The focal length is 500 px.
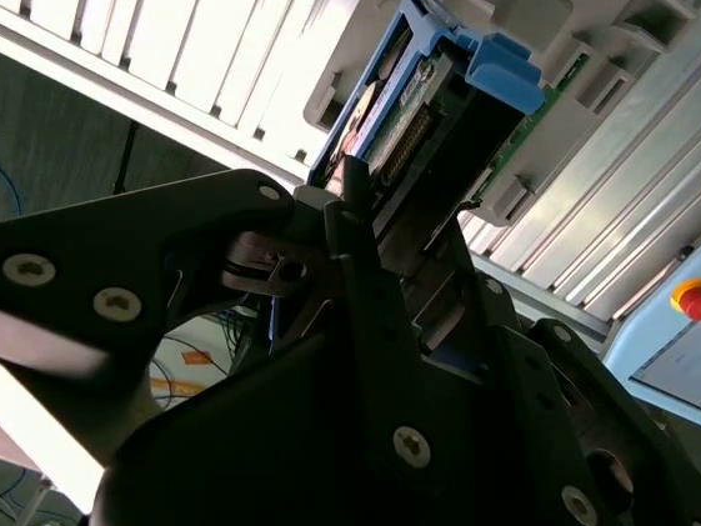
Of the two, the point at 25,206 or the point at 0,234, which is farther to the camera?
the point at 25,206

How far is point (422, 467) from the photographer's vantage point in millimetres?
66

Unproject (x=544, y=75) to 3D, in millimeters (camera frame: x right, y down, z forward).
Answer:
(146, -141, 366)

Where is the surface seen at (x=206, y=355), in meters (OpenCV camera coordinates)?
(-0.429, 0.276, 1.488)

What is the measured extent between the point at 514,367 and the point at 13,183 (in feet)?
5.355

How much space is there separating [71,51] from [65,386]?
411mm

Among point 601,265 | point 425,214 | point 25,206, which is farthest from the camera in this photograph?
point 25,206

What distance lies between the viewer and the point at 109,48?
38.4 cm

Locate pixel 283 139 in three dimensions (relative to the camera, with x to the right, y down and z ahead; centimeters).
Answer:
(-5.7, -10.5, 41.8)

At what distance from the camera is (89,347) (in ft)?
0.210

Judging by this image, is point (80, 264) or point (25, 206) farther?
point (25, 206)

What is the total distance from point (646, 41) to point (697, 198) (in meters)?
0.174

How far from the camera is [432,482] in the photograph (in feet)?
0.213

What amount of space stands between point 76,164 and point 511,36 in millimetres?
1382

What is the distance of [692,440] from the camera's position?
5.988ft

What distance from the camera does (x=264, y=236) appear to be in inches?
4.16

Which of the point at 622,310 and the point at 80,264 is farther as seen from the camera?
the point at 622,310

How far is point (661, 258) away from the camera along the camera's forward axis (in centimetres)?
46.0

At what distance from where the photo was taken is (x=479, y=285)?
0.124 m

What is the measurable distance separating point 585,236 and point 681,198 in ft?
0.278

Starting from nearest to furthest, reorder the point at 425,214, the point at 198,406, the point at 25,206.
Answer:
1. the point at 198,406
2. the point at 425,214
3. the point at 25,206

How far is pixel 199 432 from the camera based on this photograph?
63mm

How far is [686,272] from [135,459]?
1.583ft
